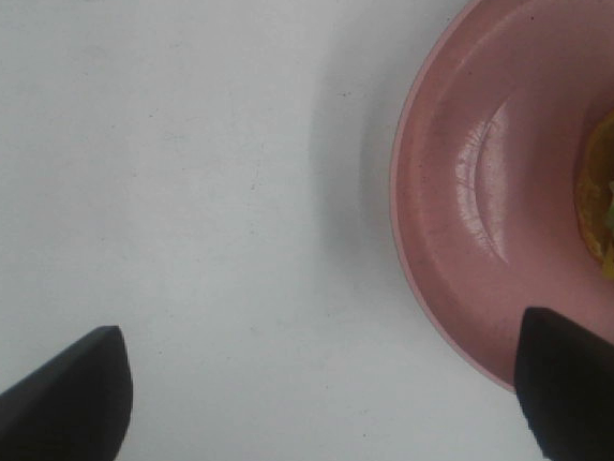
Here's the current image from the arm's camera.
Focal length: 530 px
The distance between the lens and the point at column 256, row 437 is 0.281 m.
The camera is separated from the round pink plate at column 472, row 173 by 0.252 m.
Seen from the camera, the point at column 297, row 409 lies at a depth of 0.278 m.
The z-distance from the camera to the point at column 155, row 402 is 0.281 m.
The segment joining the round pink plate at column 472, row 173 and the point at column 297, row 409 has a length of 0.147 m.
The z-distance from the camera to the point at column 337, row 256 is 0.268 m.
